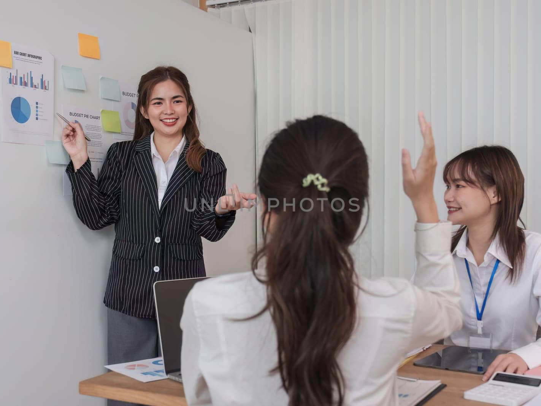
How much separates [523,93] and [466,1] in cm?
64

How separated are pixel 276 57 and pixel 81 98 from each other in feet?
5.62

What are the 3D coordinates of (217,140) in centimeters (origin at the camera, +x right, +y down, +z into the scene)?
(-33, -39, 354)

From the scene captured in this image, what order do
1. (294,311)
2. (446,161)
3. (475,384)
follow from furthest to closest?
1. (446,161)
2. (475,384)
3. (294,311)

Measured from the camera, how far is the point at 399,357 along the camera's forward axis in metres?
1.04

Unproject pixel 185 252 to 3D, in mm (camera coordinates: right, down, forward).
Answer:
(-379, 221, 2512)

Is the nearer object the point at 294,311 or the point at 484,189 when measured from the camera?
the point at 294,311

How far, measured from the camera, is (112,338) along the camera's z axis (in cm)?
253

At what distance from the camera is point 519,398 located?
1324 millimetres

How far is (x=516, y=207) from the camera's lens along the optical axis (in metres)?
2.09

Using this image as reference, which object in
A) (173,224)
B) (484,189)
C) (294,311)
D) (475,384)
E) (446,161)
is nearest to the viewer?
(294,311)

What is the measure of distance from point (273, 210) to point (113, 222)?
170 cm

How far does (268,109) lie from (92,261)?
181 centimetres

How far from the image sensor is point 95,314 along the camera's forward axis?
2.60 m

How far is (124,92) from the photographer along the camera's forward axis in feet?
9.13

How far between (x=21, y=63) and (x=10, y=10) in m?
0.21

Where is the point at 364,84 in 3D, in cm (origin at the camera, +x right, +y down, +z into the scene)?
(60, -76, 362)

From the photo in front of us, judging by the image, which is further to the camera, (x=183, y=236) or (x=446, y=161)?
(x=446, y=161)

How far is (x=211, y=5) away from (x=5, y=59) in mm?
2130

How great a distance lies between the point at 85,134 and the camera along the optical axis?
100 inches

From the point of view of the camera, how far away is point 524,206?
3.21 m

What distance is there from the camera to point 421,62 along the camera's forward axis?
11.3 feet

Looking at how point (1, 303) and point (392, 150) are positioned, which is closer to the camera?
point (1, 303)
